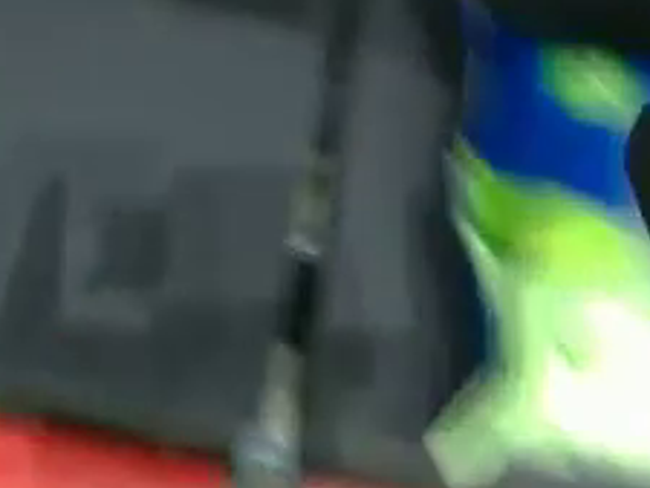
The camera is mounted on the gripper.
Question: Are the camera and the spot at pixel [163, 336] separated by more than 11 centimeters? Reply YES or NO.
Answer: YES

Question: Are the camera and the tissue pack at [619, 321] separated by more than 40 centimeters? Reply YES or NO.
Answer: NO

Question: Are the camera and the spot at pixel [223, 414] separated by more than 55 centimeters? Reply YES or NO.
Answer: NO

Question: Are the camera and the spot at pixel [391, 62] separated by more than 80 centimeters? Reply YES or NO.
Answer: NO

